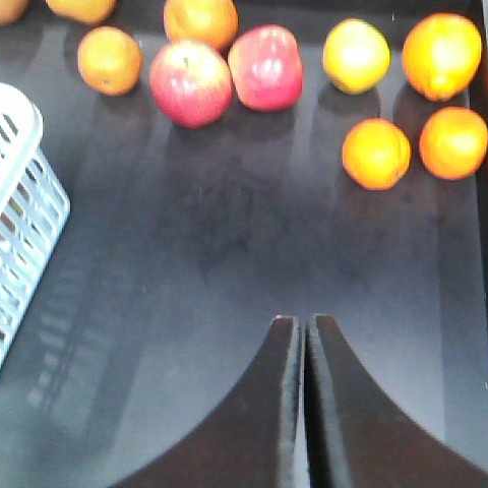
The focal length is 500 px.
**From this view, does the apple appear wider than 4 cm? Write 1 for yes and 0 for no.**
1

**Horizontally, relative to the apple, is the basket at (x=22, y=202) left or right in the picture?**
left

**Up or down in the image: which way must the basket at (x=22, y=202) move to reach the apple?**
up

